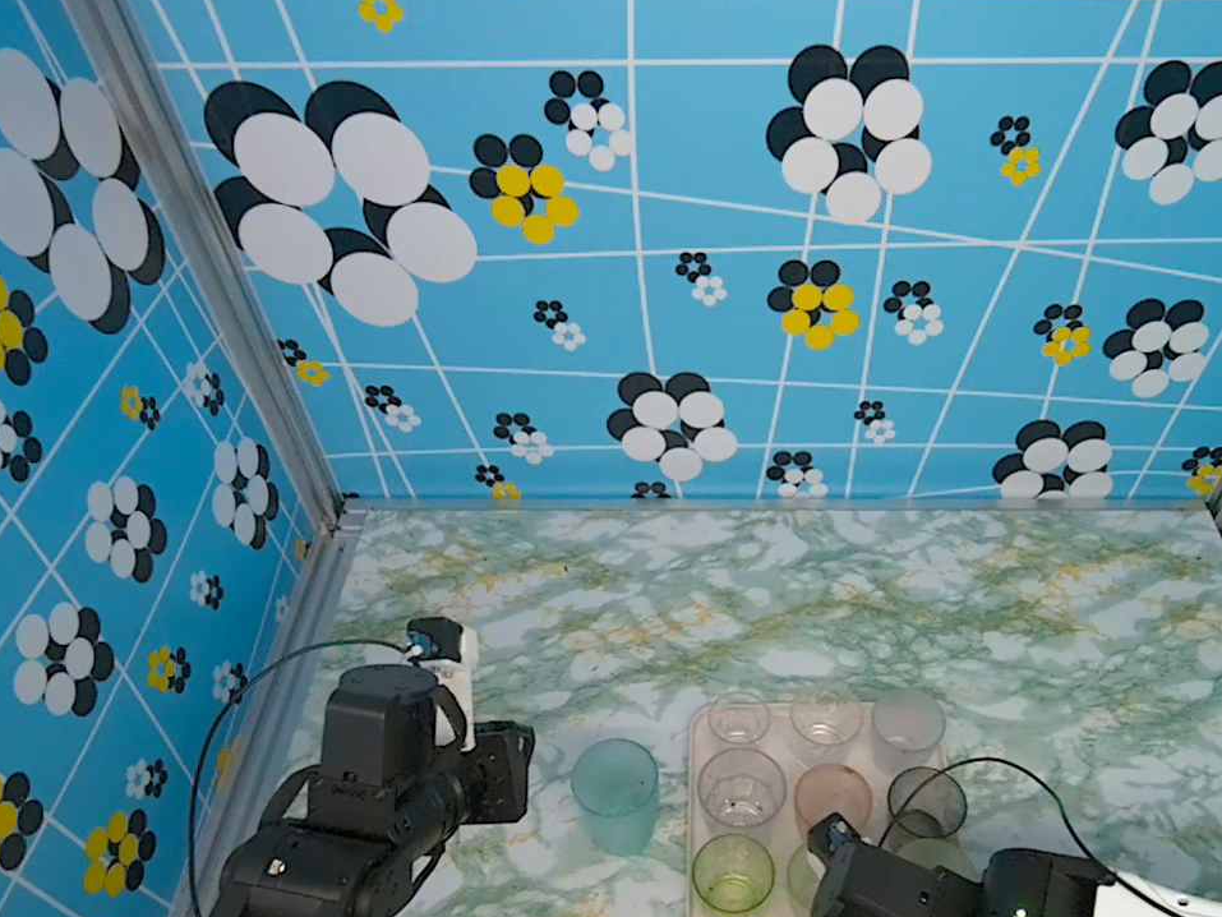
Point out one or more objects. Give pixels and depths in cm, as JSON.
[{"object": "small clear faceted glass", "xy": [824, 719], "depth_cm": 88.1}, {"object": "clear textured plastic cup", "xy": [898, 719], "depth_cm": 93.7}]
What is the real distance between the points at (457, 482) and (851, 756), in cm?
63.7
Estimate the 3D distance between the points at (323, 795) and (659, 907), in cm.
44.2
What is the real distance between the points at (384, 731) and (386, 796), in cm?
3.7
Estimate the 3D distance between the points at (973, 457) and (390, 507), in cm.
76.7
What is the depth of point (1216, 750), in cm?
100.4
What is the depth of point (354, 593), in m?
1.146
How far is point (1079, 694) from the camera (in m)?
1.044
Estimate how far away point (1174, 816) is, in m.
0.955
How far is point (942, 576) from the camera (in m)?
1.155
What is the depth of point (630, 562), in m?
1.174
